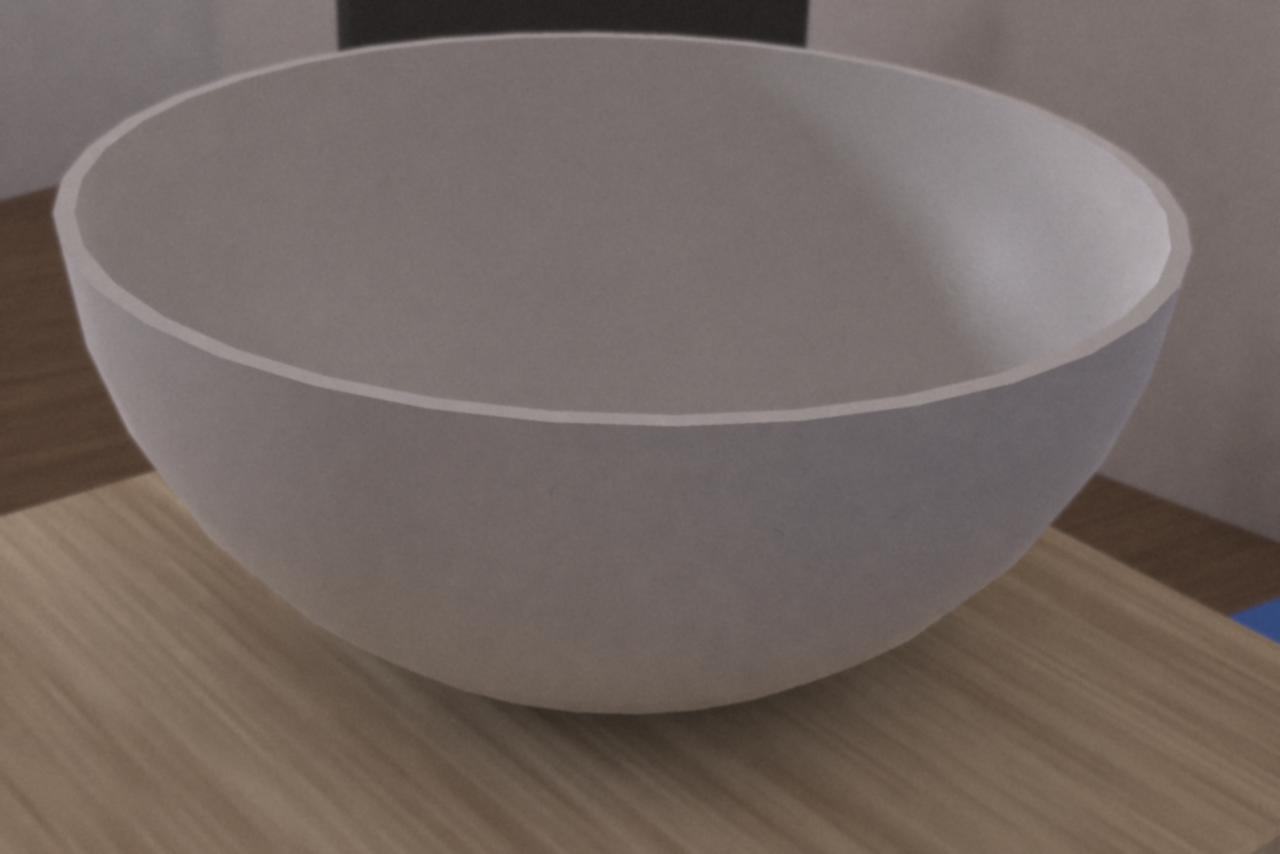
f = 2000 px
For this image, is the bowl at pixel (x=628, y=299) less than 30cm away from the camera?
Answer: No
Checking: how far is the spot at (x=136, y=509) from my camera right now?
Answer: Roughly 36.3cm.
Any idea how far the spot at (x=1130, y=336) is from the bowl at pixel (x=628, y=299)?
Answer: That's roughly 14.3cm.
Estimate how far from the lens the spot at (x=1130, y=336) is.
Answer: Close to 26.7cm.
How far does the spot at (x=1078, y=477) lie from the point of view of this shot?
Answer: It's 28.0cm away.
